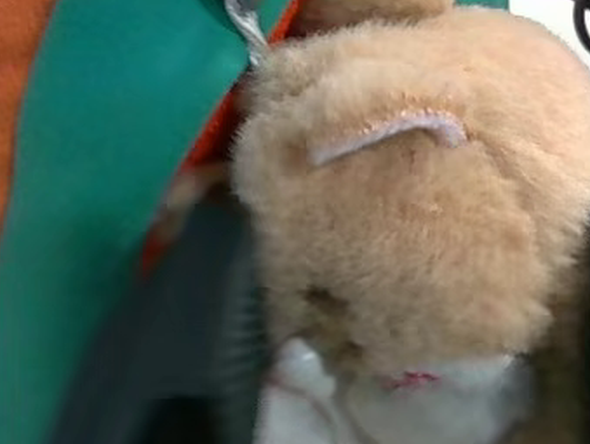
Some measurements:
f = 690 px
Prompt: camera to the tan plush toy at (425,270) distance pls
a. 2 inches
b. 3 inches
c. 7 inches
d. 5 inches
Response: b. 3 inches

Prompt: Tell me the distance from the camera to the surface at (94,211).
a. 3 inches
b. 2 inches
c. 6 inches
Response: a. 3 inches

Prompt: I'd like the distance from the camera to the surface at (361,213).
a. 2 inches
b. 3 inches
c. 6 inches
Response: b. 3 inches

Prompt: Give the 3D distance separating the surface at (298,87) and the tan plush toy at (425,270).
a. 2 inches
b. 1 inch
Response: b. 1 inch

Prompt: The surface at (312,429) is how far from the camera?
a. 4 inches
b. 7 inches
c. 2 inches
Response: a. 4 inches

